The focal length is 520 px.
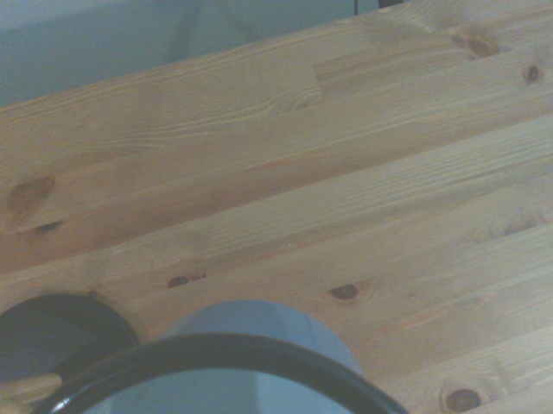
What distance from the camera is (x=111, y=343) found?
47.0 cm

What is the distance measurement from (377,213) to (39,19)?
67.5 centimetres

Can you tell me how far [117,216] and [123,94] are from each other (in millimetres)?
128

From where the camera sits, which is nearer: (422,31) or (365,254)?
(365,254)

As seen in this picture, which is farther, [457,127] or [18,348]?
[457,127]

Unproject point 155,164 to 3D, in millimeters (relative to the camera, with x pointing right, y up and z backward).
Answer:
(-117, 49, -520)

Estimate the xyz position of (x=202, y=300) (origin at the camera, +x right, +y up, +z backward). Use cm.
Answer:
(-6.7, -8.2, -49.0)

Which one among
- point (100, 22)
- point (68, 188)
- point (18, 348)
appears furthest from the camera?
point (100, 22)

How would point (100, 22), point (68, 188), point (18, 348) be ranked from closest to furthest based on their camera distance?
1. point (18, 348)
2. point (68, 188)
3. point (100, 22)

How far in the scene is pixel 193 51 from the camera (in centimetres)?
105.3

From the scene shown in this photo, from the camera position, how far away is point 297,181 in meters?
0.521

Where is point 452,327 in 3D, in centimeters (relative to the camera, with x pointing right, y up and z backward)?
(16.7, -10.7, -49.3)

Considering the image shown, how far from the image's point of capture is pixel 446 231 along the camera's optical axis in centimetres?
51.4

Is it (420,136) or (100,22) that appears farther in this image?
(100,22)

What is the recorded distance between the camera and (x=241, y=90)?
0.541 metres

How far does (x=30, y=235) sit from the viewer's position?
0.500 metres

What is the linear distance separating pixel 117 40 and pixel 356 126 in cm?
60.5

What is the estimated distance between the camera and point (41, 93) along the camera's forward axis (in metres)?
1.030

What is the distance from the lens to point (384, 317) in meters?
0.493

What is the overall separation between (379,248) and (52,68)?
29.87 inches

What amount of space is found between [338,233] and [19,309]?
0.991 ft

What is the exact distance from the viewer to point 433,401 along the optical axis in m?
0.477

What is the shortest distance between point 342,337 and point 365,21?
13.10 inches
